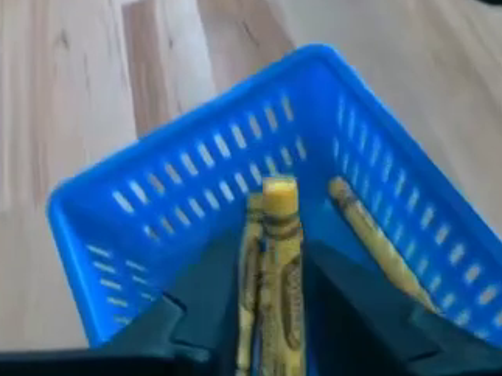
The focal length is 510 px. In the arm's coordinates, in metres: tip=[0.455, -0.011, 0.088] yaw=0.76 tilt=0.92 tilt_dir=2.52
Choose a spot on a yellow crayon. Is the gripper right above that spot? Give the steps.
Yellow crayon: pixel (366, 224)
Spot straight below the gripper: (323, 344)
Gap right in the picture ≈ 0.021 m
Gap up in the picture ≈ 0.041 m
Picture right, in the arm's axes = (cos(yaw), sin(yaw)) = (cos(0.76), sin(0.76)) = (0.725, 0.689)
Picture up, in the arm's axes = (-sin(yaw), cos(yaw)) = (-0.689, 0.725)
Move = gap right · picture right + gap up · picture up = 0.021 · (0.725, 0.689) + 0.041 · (-0.689, 0.725) = (-0.013, 0.044) m
Target = tip + move = (0.455, -0.011) + (-0.013, 0.044) = (0.442, 0.033) m
Length of the move = √((-0.013)² + 0.044²) = 0.046 m
Lined up (within 0.02 m)? 0.046 ≥ 0.02, so no
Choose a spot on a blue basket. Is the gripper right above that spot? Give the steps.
Blue basket: pixel (299, 123)
Spot straight below the gripper: (323, 344)
Gap right in the picture ≈ 0.001 m
Gap up in the picture ≈ 0.076 m
Picture right, in the arm's axes = (cos(yaw), sin(yaw)) = (cos(0.76), sin(0.76)) = (0.725, 0.689)
Picture up, in the arm's axes = (-sin(yaw), cos(yaw)) = (-0.689, 0.725)
Move = gap right · picture right + gap up · picture up = 0.001 · (0.725, 0.689) + 0.076 · (-0.689, 0.725) = (-0.052, 0.056) m
Target = tip + move = (0.455, -0.011) + (-0.052, 0.056) = (0.403, 0.045) m
Length of the move = √((-0.052)² + 0.056²) = 0.076 m
Lined up (within 0.02 m)? 0.076 ≥ 0.02, so no
